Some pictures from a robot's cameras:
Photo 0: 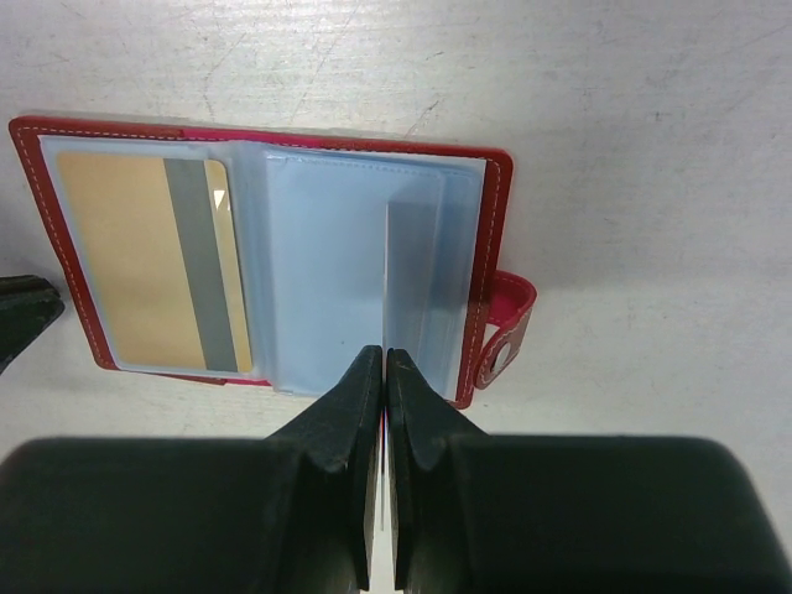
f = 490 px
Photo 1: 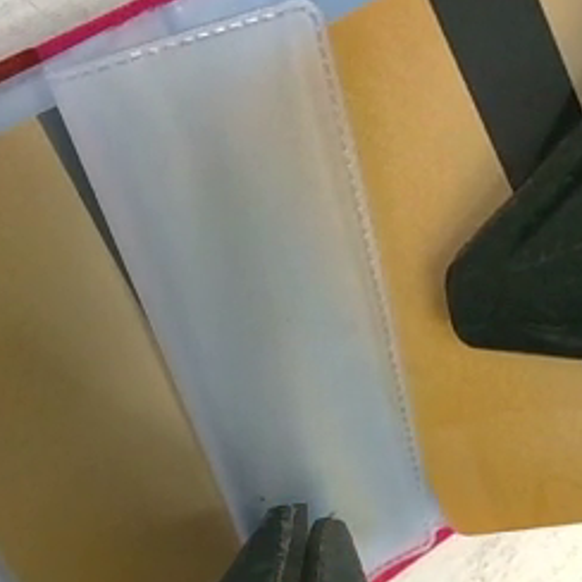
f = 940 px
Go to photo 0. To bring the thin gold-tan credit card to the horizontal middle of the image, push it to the right.
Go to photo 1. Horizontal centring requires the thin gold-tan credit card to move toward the left.
